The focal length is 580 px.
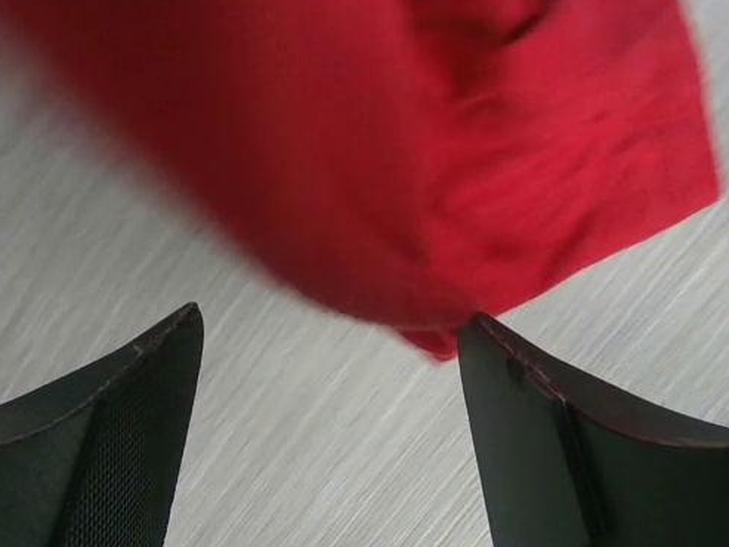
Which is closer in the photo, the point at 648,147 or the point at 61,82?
the point at 61,82

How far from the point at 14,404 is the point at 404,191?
153mm

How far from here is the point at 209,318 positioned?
21.6 cm

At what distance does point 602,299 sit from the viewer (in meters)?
0.259

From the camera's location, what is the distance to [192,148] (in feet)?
0.630

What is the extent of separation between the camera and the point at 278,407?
0.237 metres

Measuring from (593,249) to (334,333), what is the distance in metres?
0.114

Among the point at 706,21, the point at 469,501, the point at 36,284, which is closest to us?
the point at 36,284

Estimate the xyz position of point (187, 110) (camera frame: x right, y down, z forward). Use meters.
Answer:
(-0.058, -0.054, 0.187)

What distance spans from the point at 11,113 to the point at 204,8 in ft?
0.226

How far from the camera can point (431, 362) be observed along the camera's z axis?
0.814 feet

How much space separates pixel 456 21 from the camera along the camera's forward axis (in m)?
0.197

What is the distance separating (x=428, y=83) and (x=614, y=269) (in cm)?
12.0

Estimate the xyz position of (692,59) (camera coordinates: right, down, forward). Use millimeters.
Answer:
(128, -84, 225)

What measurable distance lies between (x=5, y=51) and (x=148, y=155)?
51 mm

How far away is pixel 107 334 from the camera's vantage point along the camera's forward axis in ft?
0.684

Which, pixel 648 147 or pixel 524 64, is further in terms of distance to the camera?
pixel 648 147

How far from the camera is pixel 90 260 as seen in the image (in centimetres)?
19.7

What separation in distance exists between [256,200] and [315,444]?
0.357 feet

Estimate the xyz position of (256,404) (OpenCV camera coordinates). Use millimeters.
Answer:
(-43, 52, 234)

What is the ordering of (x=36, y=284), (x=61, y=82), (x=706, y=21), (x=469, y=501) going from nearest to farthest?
1. (x=61, y=82)
2. (x=36, y=284)
3. (x=706, y=21)
4. (x=469, y=501)

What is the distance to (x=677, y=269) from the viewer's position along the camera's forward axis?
26.4cm
